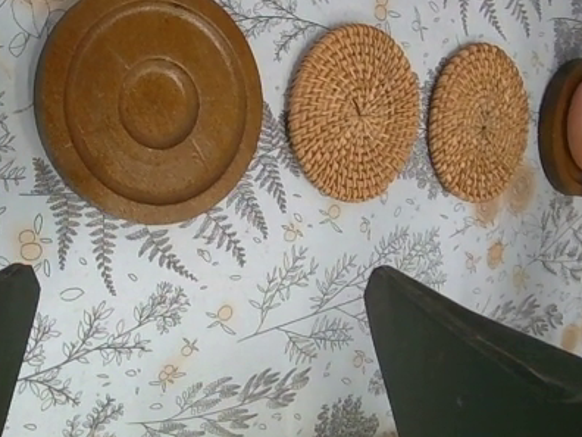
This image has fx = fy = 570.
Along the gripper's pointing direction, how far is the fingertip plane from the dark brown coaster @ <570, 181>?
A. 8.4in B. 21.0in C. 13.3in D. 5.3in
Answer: A
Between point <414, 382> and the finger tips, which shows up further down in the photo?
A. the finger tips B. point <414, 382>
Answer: B
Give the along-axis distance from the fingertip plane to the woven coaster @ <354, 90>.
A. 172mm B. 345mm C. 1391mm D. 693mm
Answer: A
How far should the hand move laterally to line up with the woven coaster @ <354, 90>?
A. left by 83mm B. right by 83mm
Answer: B
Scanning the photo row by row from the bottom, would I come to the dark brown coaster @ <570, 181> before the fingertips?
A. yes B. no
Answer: B
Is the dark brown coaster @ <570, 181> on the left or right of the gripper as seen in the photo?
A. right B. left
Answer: A
